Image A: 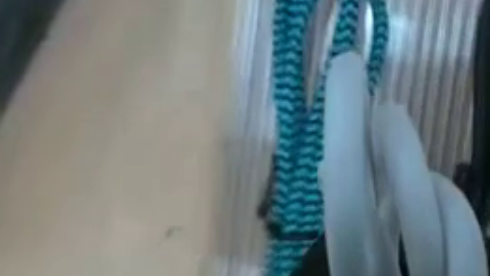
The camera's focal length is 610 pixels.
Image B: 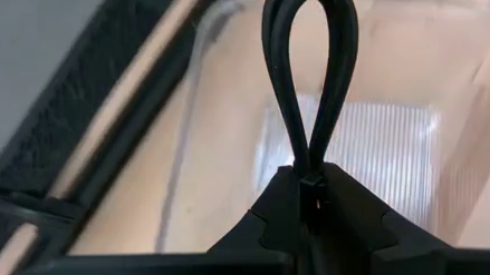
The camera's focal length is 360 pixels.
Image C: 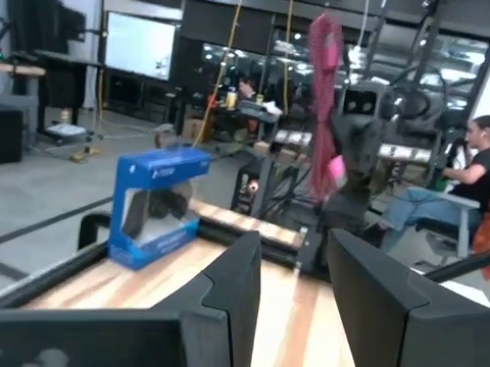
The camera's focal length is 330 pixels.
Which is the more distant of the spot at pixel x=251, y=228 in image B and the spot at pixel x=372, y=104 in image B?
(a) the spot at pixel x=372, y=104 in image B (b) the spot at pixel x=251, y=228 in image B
(a) the spot at pixel x=372, y=104 in image B

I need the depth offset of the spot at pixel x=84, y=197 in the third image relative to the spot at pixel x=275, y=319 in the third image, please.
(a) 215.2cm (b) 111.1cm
(a) 215.2cm

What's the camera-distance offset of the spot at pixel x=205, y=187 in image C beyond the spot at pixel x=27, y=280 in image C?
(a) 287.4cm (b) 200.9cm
(a) 287.4cm

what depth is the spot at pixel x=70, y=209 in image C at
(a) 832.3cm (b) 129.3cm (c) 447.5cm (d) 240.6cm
(d) 240.6cm

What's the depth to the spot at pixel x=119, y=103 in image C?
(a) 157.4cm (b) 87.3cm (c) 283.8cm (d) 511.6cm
(d) 511.6cm

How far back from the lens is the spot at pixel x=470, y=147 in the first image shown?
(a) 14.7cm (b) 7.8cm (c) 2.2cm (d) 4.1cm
(a) 14.7cm

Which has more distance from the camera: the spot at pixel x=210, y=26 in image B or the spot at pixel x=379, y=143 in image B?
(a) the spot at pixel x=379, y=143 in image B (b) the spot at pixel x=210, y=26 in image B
(b) the spot at pixel x=210, y=26 in image B

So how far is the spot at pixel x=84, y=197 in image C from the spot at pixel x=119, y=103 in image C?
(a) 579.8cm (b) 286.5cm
(b) 286.5cm

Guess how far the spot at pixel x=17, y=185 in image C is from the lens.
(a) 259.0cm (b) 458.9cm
(a) 259.0cm

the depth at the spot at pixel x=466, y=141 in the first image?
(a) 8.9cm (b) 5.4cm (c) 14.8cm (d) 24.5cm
(c) 14.8cm

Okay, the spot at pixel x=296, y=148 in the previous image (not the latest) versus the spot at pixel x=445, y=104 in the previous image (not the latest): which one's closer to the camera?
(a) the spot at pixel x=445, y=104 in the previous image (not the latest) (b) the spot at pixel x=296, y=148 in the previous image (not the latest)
(b) the spot at pixel x=296, y=148 in the previous image (not the latest)

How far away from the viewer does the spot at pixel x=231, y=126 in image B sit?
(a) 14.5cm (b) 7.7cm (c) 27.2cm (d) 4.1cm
(c) 27.2cm

